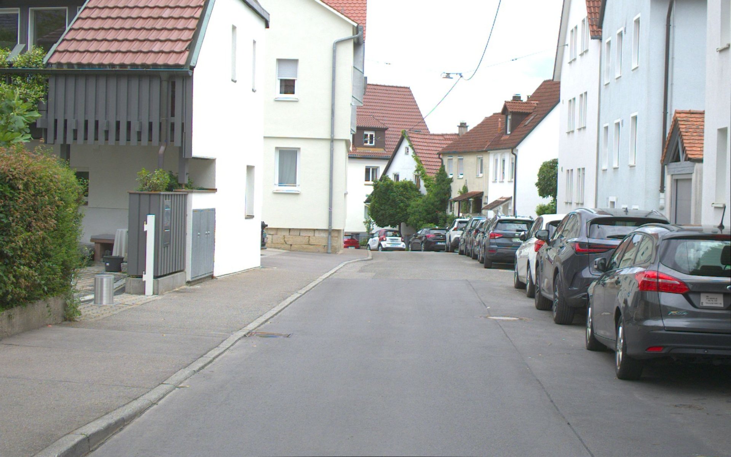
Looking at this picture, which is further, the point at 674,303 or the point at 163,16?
the point at 163,16

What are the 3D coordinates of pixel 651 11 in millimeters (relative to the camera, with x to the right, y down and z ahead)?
(8079, -5908, 36498)

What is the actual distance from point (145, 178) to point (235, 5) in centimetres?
377

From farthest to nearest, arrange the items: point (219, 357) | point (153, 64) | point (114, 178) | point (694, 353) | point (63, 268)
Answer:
point (114, 178) > point (153, 64) > point (63, 268) > point (219, 357) > point (694, 353)

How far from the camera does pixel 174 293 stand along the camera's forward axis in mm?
21155

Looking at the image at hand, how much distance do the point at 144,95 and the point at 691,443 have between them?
15809 millimetres

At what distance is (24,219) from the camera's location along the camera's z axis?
42.6 feet

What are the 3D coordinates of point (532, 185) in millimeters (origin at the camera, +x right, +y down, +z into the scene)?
(9393, -2134, 72506)

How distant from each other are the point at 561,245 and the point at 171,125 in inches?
290

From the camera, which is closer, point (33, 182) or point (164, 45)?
point (33, 182)

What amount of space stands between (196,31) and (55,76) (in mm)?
2729

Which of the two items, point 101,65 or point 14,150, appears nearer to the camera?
point 14,150

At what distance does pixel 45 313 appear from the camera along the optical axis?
46.7 ft

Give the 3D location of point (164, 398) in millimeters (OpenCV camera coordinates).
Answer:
(-1552, 1354, 10175)

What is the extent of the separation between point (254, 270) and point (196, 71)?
658cm

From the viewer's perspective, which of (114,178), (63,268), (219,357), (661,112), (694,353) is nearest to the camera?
(694,353)

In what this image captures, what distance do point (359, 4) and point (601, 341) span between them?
3514 centimetres

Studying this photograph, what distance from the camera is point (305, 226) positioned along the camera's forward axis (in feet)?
142

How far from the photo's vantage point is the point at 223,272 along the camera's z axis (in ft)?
80.7

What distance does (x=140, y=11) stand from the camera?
24.3 meters

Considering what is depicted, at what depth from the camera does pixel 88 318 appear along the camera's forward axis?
15664 mm

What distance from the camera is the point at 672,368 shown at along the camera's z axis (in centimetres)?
1206

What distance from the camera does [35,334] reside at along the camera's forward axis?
13.8 m
